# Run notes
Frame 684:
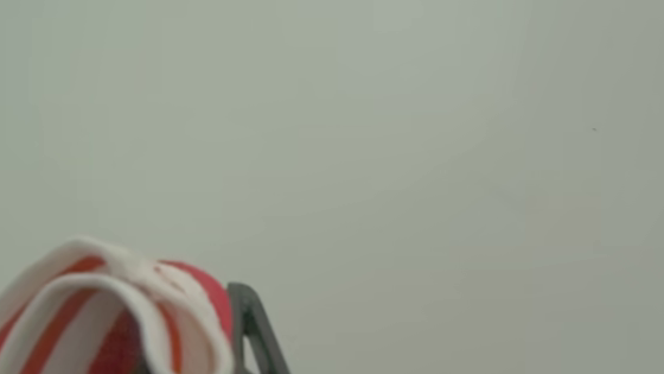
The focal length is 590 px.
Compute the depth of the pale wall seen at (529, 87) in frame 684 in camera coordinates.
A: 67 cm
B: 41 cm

A

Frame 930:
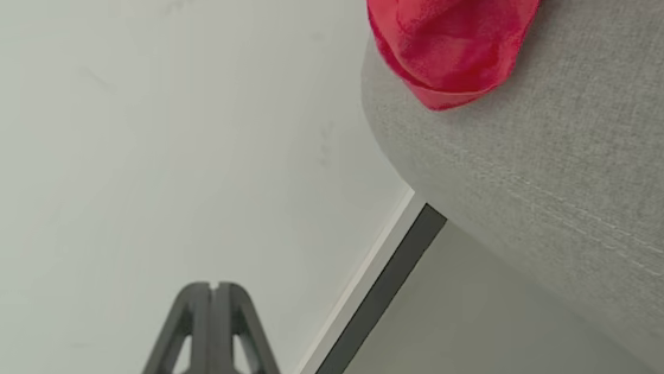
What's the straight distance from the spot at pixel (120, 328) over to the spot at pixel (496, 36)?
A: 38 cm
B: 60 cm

B

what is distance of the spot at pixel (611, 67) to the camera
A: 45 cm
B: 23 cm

B

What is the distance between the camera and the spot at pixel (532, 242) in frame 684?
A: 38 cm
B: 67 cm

B

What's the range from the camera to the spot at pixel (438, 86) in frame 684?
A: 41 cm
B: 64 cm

B

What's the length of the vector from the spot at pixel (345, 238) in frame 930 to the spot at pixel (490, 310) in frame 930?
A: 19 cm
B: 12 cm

A

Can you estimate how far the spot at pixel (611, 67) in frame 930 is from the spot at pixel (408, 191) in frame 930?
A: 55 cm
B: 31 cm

A

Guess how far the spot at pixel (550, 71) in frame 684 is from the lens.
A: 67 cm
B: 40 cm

A

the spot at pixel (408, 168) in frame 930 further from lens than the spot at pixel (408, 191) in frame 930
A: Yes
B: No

B

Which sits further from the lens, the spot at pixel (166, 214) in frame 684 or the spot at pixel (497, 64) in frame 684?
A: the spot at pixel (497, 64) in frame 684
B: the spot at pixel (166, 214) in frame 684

A

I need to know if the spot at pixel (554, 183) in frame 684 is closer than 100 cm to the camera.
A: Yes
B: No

A

